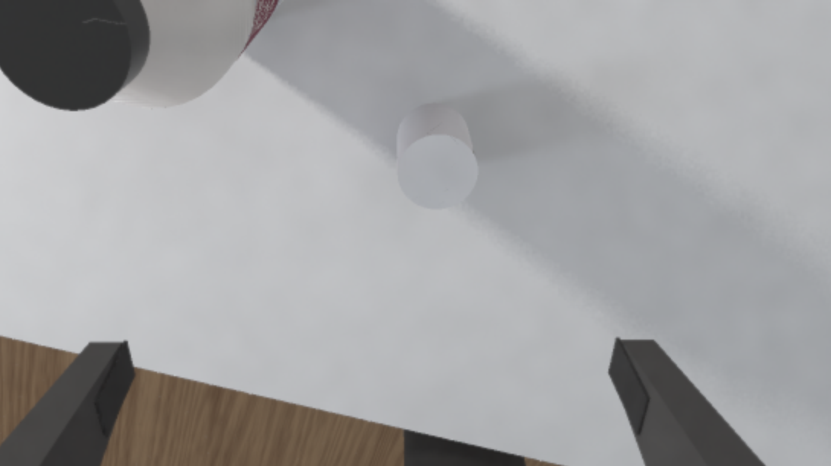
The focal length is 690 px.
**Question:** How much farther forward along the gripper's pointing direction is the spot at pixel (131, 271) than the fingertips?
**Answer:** approximately 18.7 centimetres

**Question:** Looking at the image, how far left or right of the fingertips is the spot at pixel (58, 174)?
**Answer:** 14.9 centimetres left

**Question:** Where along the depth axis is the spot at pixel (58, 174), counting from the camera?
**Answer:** approximately 33.2 centimetres

